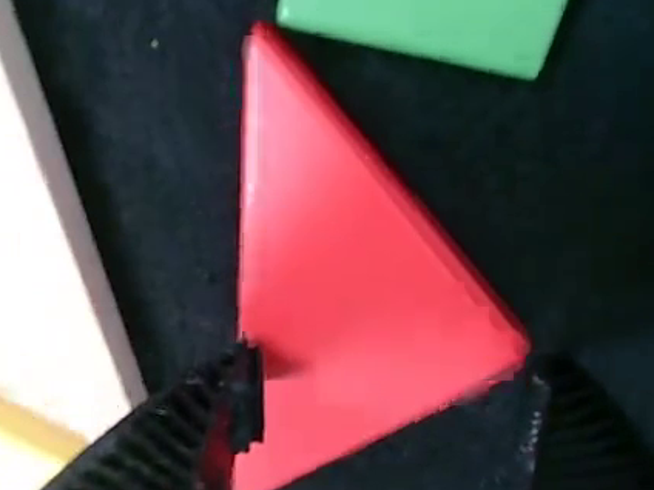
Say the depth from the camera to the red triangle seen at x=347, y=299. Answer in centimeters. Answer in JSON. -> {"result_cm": 11.8}
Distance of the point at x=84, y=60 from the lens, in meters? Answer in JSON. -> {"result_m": 0.104}
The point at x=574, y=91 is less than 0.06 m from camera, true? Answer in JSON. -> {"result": false}
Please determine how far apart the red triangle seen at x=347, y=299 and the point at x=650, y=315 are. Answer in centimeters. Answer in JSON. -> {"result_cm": 5.4}
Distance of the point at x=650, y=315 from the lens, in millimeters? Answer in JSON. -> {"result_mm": 126}
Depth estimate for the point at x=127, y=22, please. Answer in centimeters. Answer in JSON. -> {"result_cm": 10.1}
